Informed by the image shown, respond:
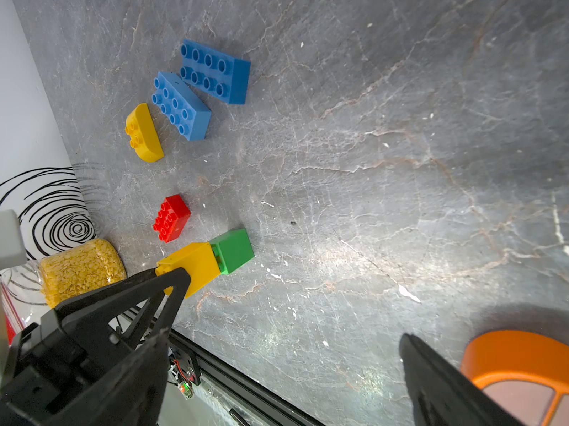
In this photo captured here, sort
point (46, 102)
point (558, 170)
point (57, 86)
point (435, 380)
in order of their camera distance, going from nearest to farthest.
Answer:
point (435, 380)
point (558, 170)
point (57, 86)
point (46, 102)

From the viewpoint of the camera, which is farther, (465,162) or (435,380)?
(465,162)

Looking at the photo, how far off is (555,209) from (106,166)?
555 millimetres

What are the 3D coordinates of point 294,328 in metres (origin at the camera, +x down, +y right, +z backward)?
(0.116, 0.010, -0.258)

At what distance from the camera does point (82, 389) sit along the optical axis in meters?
0.143

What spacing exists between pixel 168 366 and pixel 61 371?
92 mm

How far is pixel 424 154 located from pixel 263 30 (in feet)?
0.471

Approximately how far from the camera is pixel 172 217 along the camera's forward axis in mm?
301

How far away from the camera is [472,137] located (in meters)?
0.129

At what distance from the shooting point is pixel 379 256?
0.179 m

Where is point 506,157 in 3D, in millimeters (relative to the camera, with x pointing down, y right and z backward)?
(-27, 115, -124)

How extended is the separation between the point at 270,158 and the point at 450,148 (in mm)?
132

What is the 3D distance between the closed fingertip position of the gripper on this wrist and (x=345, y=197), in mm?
115

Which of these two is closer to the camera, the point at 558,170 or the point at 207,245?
the point at 558,170

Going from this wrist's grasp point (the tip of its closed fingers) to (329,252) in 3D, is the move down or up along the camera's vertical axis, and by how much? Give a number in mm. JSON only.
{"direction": "up", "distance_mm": 19}

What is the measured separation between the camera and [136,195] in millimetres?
392

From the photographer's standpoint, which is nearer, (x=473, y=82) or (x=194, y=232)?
(x=473, y=82)

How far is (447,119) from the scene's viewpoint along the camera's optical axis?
133 mm

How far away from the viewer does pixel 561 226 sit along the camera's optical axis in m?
0.119

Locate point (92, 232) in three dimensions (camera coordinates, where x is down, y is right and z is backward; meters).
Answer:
(0.049, -0.509, -0.634)

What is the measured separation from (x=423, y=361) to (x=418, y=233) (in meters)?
0.095

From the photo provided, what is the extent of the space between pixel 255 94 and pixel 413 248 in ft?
0.544

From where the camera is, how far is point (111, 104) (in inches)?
13.94

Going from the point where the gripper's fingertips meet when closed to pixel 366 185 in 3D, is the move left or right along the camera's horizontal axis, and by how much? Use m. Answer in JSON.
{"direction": "right", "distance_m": 0.057}

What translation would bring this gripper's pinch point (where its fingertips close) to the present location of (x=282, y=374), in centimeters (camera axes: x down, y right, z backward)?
(13.6, -0.4, -20.0)

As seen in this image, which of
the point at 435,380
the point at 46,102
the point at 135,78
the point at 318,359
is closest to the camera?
the point at 435,380

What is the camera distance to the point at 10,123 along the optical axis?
49.9 centimetres
